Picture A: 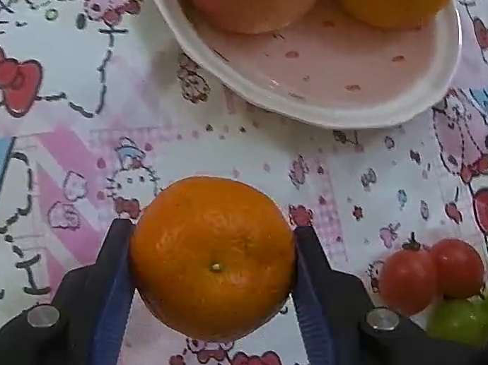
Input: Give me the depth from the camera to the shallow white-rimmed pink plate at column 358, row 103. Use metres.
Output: roughly 0.225 metres
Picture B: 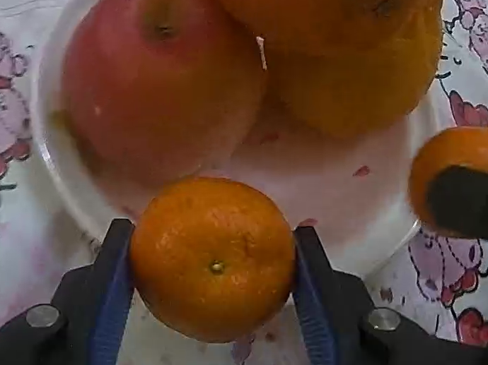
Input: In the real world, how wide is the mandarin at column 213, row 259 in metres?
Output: roughly 0.041 metres
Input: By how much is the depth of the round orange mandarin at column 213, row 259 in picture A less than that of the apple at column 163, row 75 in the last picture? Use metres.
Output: 0.045 metres
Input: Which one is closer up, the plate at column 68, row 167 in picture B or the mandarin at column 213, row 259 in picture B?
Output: the mandarin
